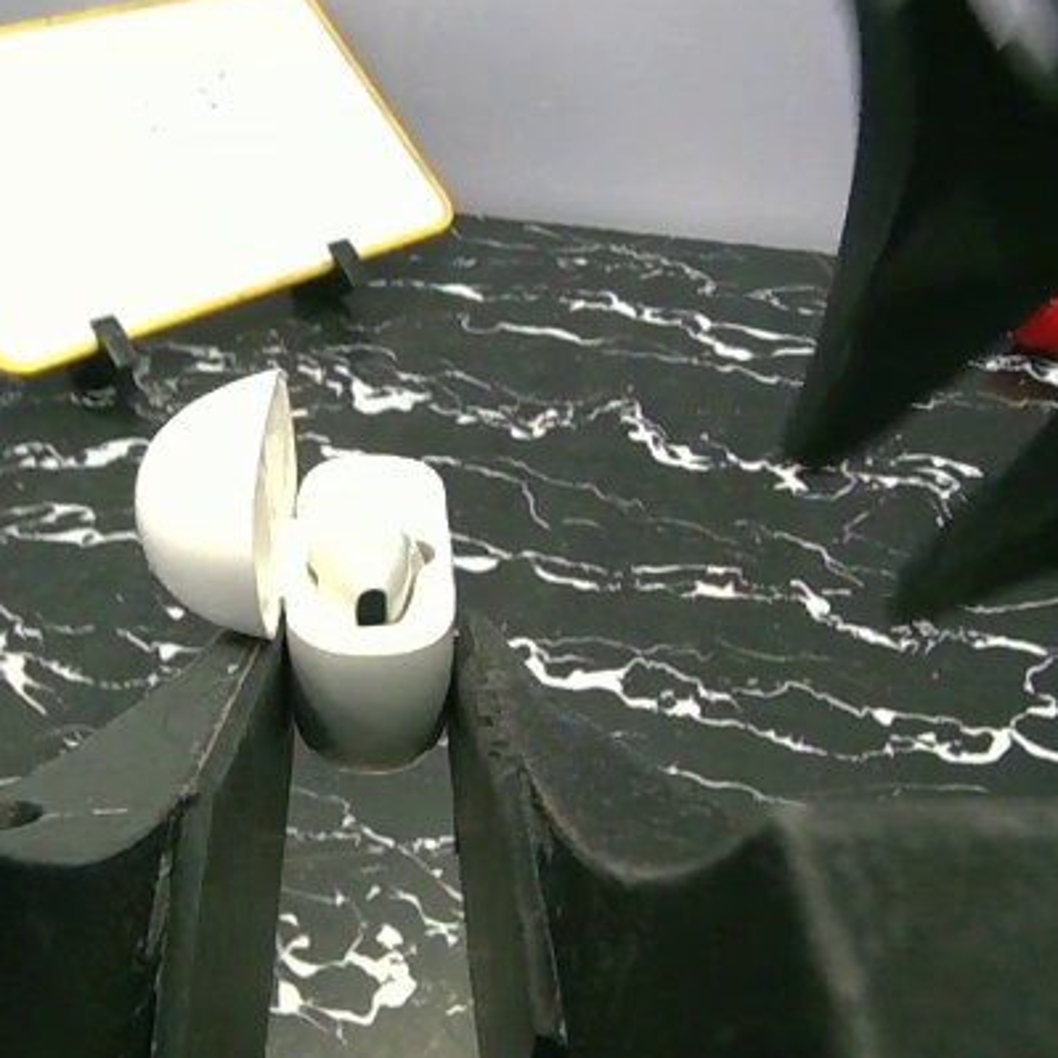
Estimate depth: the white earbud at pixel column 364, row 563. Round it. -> 5 inches
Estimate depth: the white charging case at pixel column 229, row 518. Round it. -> 5 inches
